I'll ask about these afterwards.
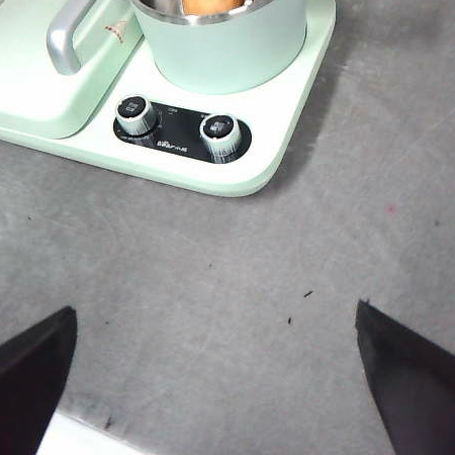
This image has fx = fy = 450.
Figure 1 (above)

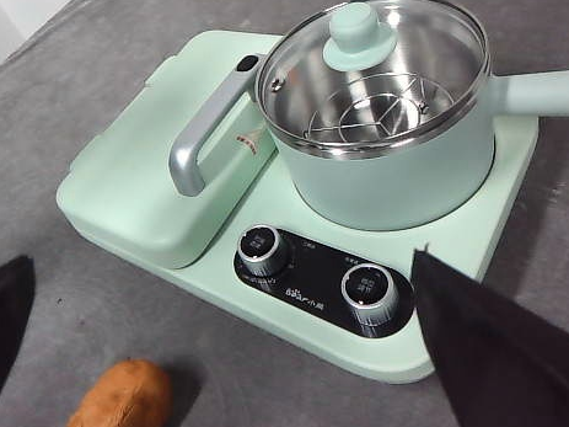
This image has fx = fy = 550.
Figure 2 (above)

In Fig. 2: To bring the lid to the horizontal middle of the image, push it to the left.
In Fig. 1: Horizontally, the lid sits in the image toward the left.
